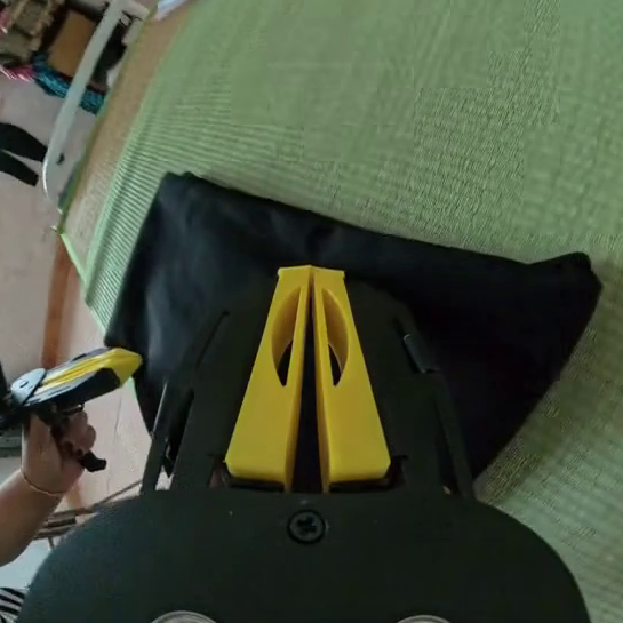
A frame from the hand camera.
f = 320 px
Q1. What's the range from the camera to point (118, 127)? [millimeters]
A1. roughly 648 mm

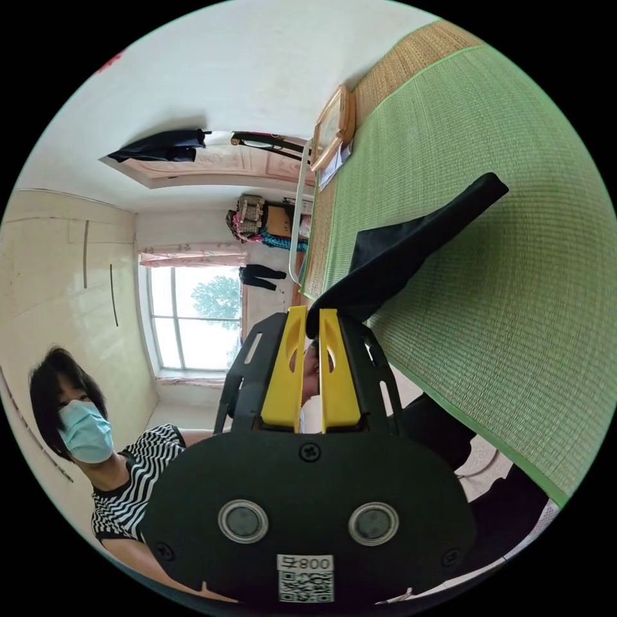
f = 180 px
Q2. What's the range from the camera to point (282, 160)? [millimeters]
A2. roughly 1674 mm

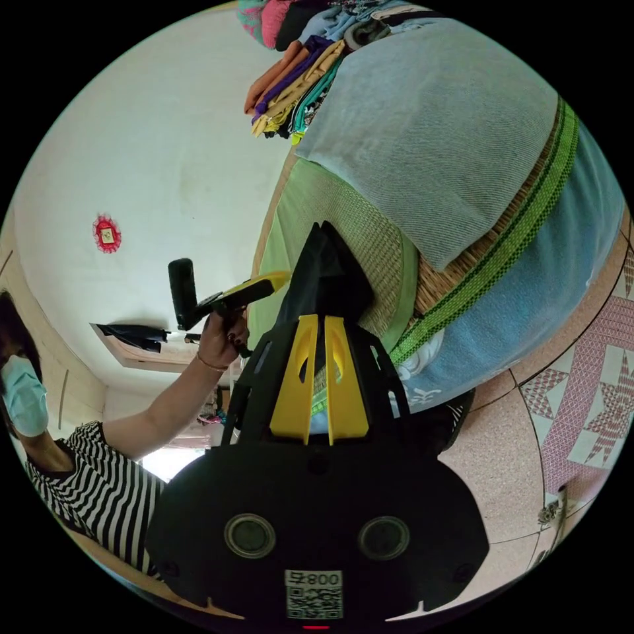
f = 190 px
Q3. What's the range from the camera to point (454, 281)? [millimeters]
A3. roughly 121 mm

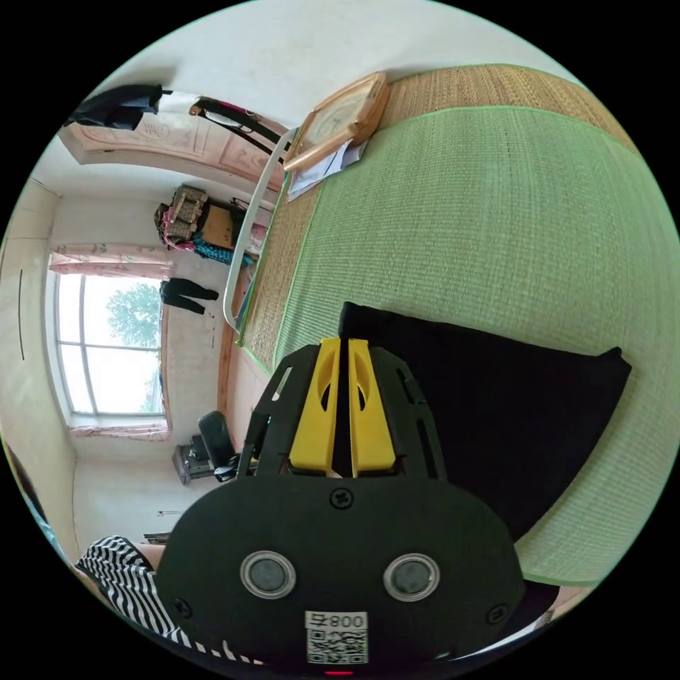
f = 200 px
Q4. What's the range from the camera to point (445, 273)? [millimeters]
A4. roughly 307 mm

